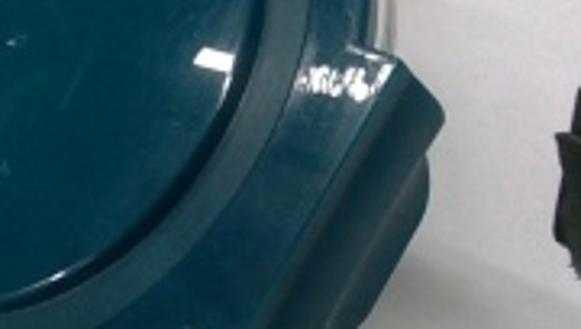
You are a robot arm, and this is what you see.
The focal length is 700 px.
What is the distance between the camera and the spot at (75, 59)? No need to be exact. 13 cm
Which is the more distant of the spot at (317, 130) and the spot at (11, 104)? The spot at (11, 104)
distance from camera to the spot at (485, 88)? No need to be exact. 17 cm
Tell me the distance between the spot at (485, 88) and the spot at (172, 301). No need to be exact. 10 cm
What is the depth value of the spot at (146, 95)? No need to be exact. 12 cm
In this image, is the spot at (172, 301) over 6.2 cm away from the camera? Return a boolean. True
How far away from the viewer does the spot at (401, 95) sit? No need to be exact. 10 cm
